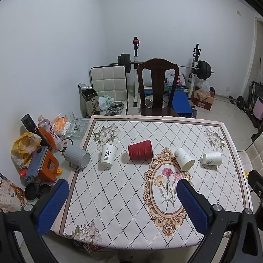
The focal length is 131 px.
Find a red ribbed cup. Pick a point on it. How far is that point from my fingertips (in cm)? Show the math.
Where the fingertips would meet: pixel (121, 175), depth ≈ 13.1 cm
Red ribbed cup: pixel (140, 150), depth ≈ 55.2 cm
Forward = object depth − fingertip depth = 55.2 − 13.1 = 42.1 cm
Right of the fingertips ≈ 7.9 cm
Down from the fingertips ≈ 0.2 cm
Straight-line distance = √(forward² + right² + down²) = √(42.1² + 7.9² + 0.2²) = 42.8 cm
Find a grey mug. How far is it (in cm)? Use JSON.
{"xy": [77, 156], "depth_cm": 54.8}
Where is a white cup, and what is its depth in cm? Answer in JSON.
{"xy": [184, 159], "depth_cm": 50.7}
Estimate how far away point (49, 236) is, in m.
0.499
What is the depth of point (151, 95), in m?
2.282
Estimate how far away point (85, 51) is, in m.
1.080
